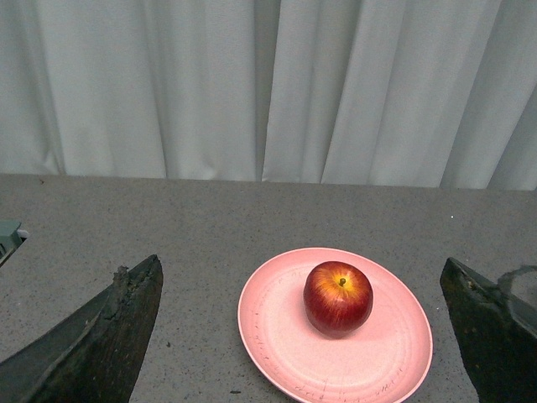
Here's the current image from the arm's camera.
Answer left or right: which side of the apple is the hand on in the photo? left
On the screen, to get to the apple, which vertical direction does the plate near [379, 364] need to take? up
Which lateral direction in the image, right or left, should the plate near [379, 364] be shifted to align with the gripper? left
